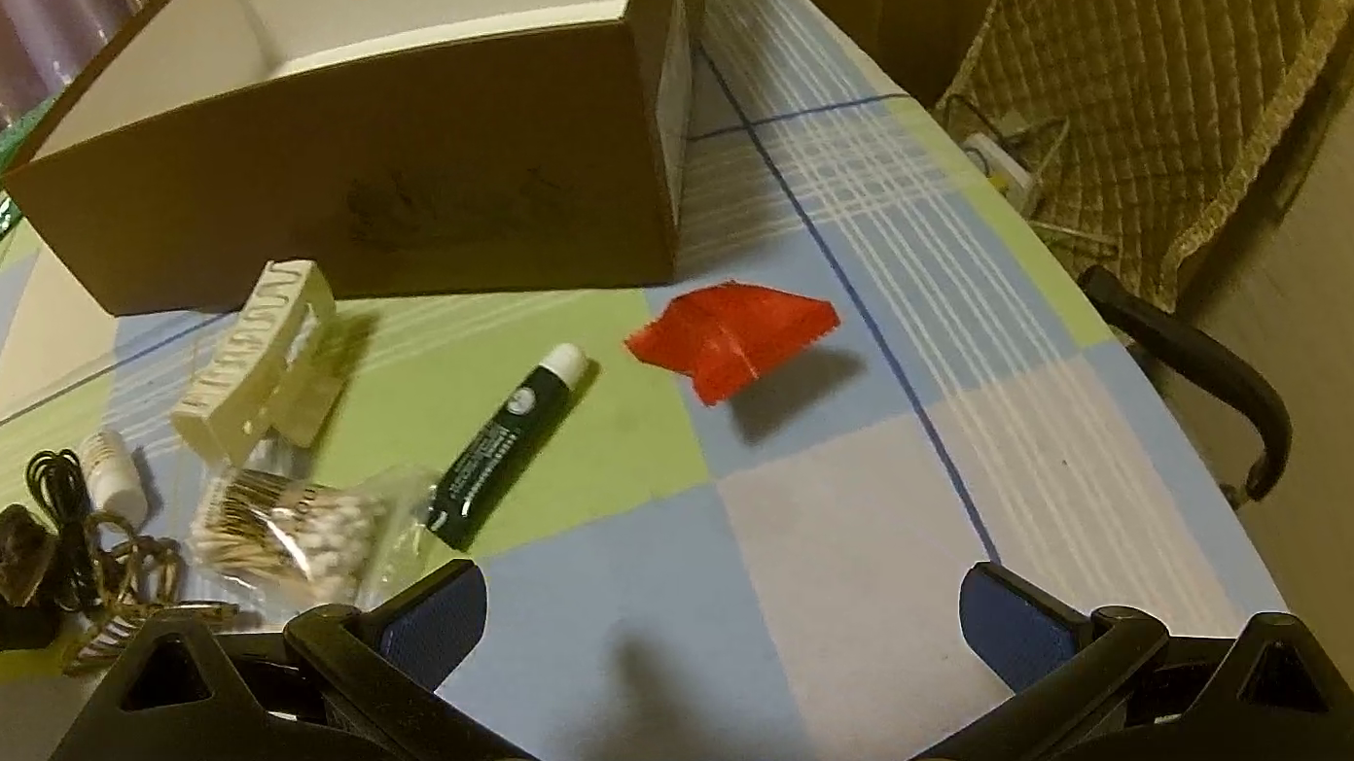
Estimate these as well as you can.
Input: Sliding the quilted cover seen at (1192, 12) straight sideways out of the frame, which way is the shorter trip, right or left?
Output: right
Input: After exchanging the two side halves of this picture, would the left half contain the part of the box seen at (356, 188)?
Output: no
